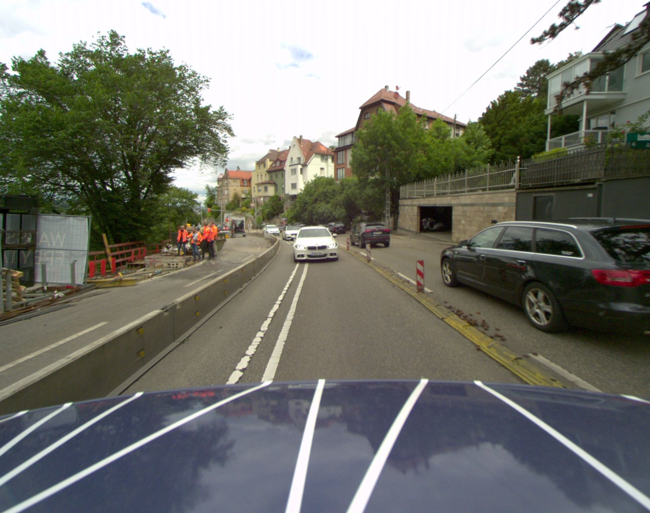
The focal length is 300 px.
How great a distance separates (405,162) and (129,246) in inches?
951

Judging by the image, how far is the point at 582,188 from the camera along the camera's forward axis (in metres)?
9.44

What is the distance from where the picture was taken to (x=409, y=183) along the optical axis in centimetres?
2933

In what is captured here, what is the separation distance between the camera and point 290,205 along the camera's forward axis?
75.2m

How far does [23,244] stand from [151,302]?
4.08 m

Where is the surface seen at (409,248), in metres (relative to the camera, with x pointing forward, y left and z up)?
(16.92, -4.71, 0.49)

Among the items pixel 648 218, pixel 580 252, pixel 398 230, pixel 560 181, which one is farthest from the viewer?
pixel 398 230

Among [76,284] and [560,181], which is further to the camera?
[560,181]

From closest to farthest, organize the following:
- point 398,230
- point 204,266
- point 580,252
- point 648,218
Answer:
point 580,252, point 648,218, point 204,266, point 398,230

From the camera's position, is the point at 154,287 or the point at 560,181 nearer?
the point at 154,287

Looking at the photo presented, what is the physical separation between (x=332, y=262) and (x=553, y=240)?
9.29m

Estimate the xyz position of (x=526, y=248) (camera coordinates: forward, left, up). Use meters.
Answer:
(4.51, -2.97, 0.14)

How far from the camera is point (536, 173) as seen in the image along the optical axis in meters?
11.1

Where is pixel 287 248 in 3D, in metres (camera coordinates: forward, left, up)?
(21.26, 2.66, 0.64)

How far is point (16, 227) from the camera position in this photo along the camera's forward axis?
778 cm

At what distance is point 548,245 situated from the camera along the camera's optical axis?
4381 mm

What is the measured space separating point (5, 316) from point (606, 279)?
9.66m

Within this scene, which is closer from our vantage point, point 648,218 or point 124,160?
point 648,218

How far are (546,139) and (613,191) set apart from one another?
25.7 metres

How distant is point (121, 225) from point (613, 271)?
21.7 meters

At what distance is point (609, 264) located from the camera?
3.49m

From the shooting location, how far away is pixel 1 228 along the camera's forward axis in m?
7.61

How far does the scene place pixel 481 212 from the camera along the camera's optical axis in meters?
14.6
